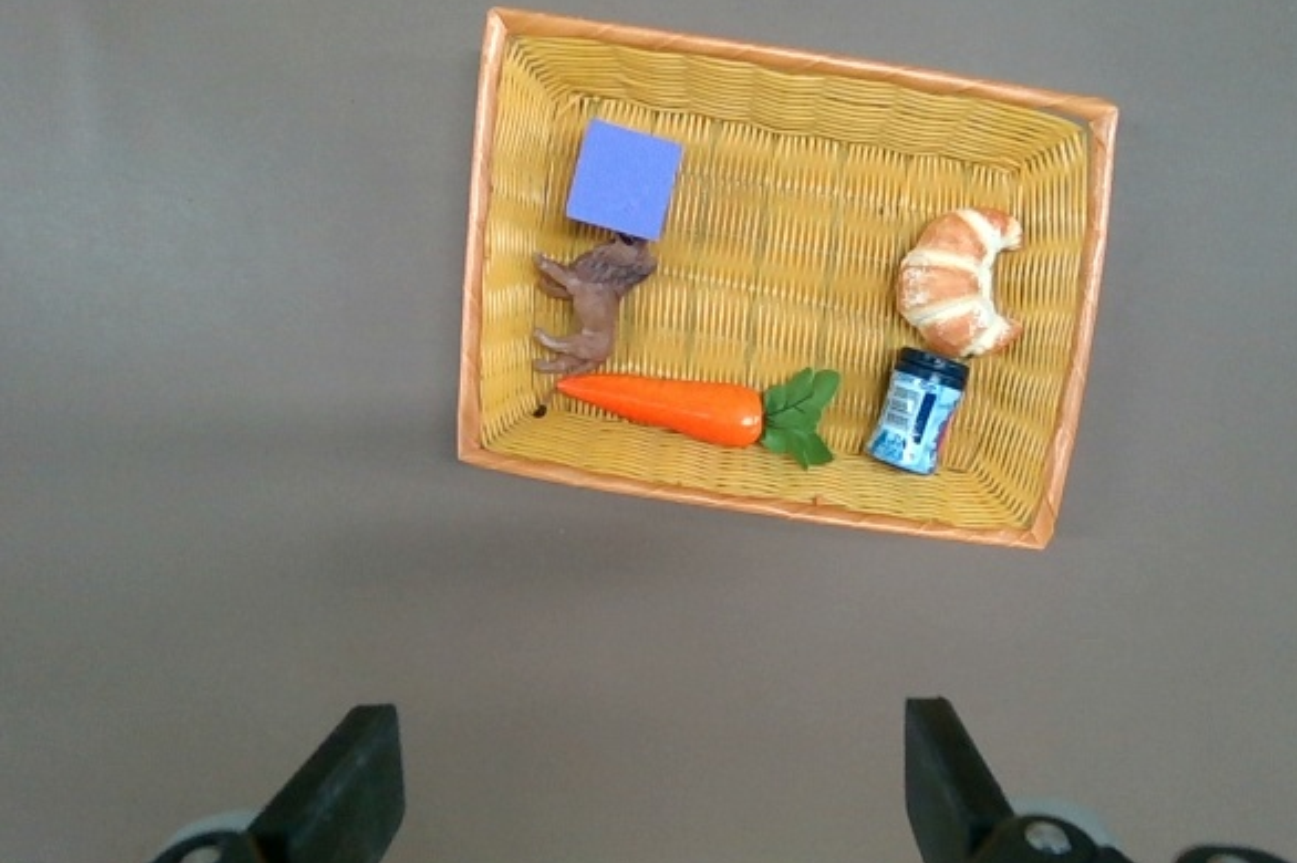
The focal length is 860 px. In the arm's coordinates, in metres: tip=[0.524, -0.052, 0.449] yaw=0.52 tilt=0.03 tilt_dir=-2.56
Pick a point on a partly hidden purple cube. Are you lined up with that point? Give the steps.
Partly hidden purple cube: pixel (627, 167)
Going straight down, the gripper lands at: (709, 417)
Offset right in the image ≈ -0.047 m
Offset up in the image ≈ 0.159 m
Image right, in the arm's axes = (cos(yaw), sin(yaw)) = (cos(0.52), sin(0.52)) = (0.868, 0.497)
Image up, in the arm's axes = (-sin(yaw), cos(yaw)) = (-0.497, 0.868)
Move = offset right · image right + offset up · image up = -0.047 · (0.868, 0.497) + 0.159 · (-0.497, 0.868) = (-0.120, 0.115) m
Goal = tip + move = (0.524, -0.052) + (-0.120, 0.115) = (0.404, 0.063) m
Distance to move = √((-0.120)² + 0.115²) = 0.166 m
Lined up (within 0.02 m)? 0.166 ≥ 0.02, so no
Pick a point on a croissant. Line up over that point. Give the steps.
Croissant: pixel (946, 275)
Going straight down, the gripper lands at: (709, 417)
Offset right in the image ≈ 0.154 m
Offset up in the image ≈ 0.093 m
Image right, in the arm's axes = (cos(yaw), sin(yaw)) = (cos(0.52), sin(0.52)) = (0.868, 0.497)
Image up, in the arm's axes = (-sin(yaw), cos(yaw)) = (-0.497, 0.868)
Move = offset right · image right + offset up · image up = 0.154 · (0.868, 0.497) + 0.093 · (-0.497, 0.868) = (0.087, 0.157) m
Goal = tip + move = (0.524, -0.052) + (0.087, 0.157) = (0.611, 0.105) m
Distance to move = √(0.087² + 0.157²) = 0.179 m
Already lined up (within 0.02 m)? 0.179 ≥ 0.02, so no
